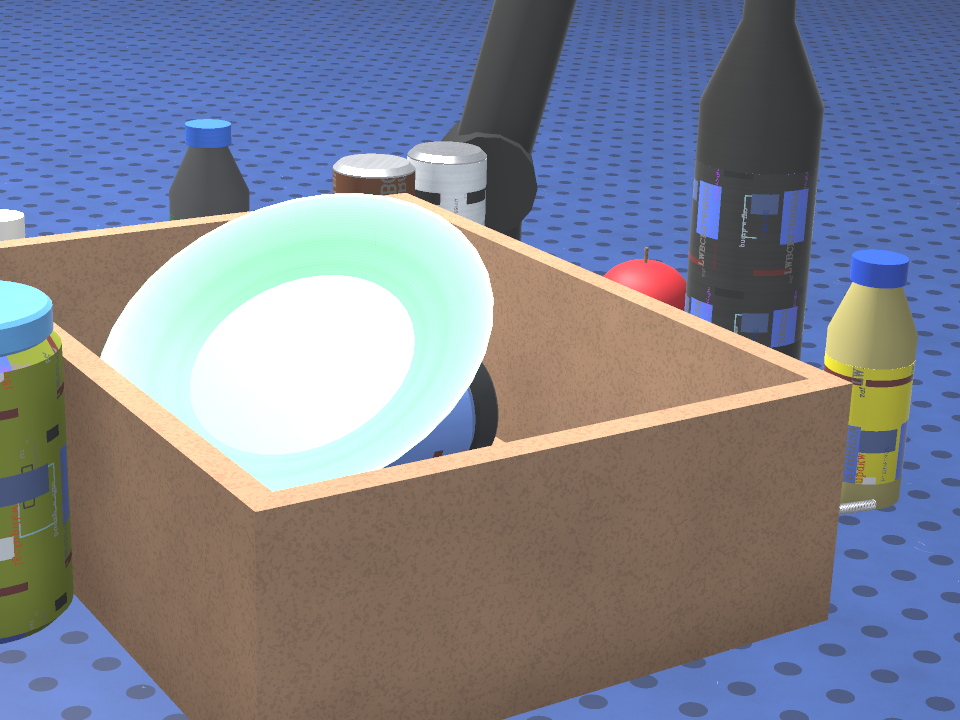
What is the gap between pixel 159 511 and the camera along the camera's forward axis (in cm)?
74.3

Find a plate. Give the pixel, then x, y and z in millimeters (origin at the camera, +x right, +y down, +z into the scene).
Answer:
(312,334), at (-89, -14, 951)

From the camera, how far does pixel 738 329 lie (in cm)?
111.1

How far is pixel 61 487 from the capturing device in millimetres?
809

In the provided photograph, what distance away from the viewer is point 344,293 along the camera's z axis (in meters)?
0.966

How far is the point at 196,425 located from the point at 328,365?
0.075 meters

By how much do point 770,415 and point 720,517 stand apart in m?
0.050

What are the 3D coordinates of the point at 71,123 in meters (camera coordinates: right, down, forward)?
(-0.427, -0.247, 1.874)

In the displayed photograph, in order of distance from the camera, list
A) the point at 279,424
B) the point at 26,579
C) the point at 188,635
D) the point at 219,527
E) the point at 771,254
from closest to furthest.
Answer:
the point at 219,527, the point at 188,635, the point at 26,579, the point at 279,424, the point at 771,254

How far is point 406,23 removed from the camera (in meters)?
2.607

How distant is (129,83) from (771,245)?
119.0cm

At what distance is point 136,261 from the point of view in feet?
3.376

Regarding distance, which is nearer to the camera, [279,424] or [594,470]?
[594,470]

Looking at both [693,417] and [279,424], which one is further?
[279,424]

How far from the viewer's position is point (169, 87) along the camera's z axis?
2.081m

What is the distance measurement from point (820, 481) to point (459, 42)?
5.631 feet

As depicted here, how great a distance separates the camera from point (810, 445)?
81.3 centimetres

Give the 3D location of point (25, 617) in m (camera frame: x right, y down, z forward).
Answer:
(-0.204, 0.115, 0.803)
